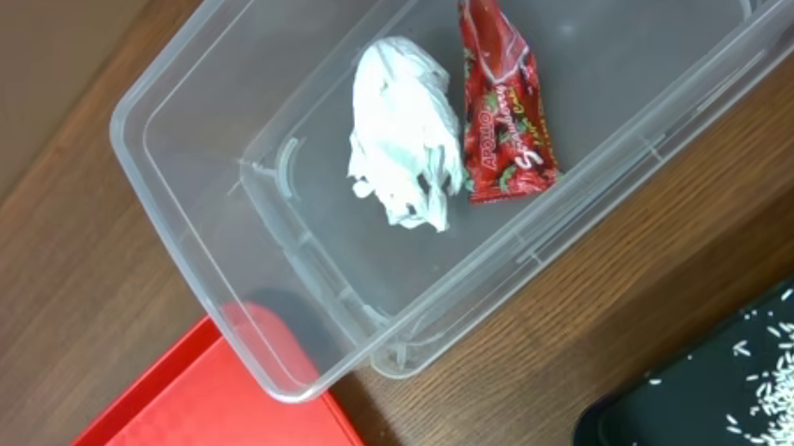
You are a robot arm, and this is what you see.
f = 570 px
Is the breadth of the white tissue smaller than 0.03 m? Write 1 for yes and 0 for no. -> 0
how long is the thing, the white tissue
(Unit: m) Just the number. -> 0.101
